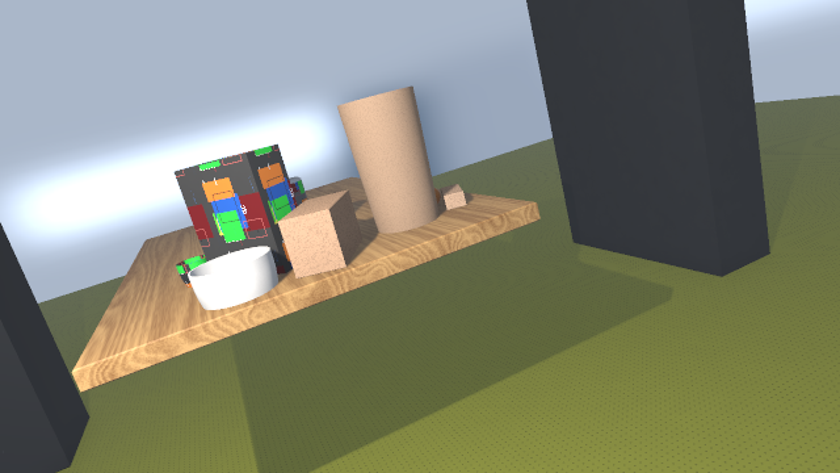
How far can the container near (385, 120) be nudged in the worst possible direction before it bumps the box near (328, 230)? 0.03m
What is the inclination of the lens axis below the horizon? 14°
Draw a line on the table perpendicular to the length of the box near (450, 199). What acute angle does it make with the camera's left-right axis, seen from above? 2°
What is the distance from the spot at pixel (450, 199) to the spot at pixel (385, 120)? 0.19m
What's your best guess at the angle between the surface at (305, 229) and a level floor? 90°
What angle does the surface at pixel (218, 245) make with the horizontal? 90°
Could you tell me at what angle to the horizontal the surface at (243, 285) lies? 86°
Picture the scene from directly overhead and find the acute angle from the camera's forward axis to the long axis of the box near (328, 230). 7°
